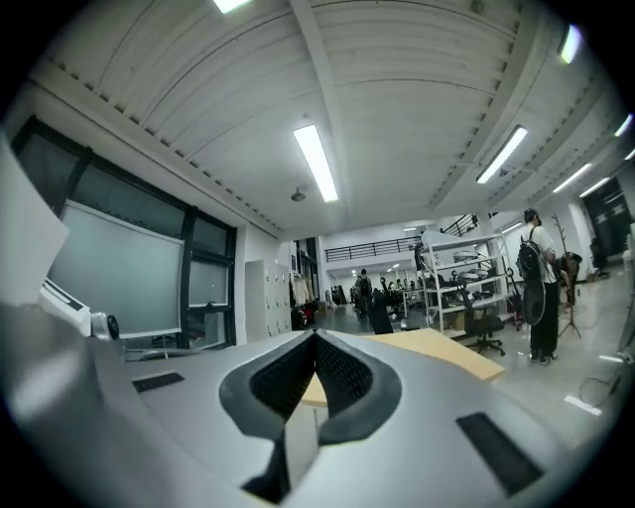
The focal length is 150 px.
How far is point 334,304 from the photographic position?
5.494 metres

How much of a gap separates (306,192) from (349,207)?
2.708ft

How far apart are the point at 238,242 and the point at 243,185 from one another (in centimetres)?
103.2

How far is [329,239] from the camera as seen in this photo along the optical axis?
18.407ft

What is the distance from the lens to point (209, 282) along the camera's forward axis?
80.35 inches

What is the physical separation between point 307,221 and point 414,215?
239.3cm

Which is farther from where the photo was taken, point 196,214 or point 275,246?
point 275,246

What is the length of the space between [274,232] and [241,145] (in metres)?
2.154

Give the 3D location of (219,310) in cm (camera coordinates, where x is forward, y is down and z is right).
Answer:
(204.5, 84.1, -152.9)

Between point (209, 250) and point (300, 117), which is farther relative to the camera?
point (209, 250)

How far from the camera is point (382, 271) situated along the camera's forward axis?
16.648 feet

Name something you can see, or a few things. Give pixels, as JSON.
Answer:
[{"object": "table", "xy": [446, 350]}]

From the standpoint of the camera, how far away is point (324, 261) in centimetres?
541.1

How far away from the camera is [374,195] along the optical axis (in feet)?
8.221

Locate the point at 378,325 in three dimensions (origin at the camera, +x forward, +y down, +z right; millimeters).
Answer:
(1521, 775, 683)

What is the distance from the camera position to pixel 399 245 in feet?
16.158

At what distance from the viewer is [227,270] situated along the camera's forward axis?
7.796 ft

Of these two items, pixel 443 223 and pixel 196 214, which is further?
pixel 443 223
